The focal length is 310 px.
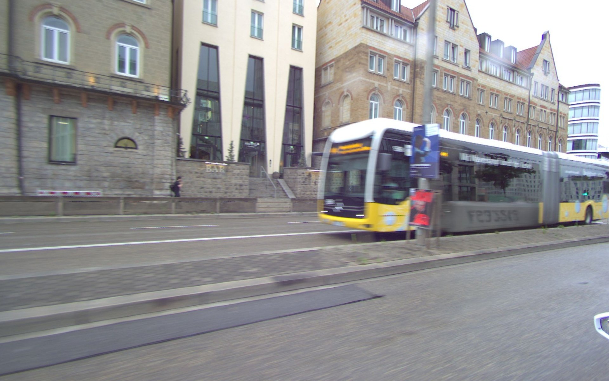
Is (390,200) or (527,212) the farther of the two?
(527,212)

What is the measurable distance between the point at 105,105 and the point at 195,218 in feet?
26.9

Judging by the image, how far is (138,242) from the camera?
7.69 m

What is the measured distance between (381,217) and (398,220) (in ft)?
1.70

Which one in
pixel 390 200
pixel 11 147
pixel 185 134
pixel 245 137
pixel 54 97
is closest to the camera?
pixel 390 200

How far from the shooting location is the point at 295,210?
18.3 meters

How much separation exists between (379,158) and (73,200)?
12.4 m

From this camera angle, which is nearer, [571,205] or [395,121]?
[395,121]

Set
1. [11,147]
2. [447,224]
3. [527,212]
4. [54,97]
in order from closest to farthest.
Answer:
[447,224] → [527,212] → [11,147] → [54,97]

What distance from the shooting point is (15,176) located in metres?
14.5

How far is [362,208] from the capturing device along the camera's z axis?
371 inches

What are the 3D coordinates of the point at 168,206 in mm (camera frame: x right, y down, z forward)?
(-6558, 625, 14834)

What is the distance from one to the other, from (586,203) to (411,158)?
47.1ft

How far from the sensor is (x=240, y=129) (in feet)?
84.6

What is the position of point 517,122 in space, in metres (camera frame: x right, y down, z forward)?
(26.05, -8.37, 38.63)

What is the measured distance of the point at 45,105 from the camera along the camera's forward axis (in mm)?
15417

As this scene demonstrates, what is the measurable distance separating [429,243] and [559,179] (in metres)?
11.1

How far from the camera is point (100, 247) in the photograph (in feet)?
23.2

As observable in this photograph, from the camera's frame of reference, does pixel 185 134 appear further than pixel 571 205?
Yes

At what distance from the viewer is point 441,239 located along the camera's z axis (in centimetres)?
813

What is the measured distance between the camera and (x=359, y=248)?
6.52m

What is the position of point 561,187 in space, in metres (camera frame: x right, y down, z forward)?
(11.72, -0.25, 14.37)

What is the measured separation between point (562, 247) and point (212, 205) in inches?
549
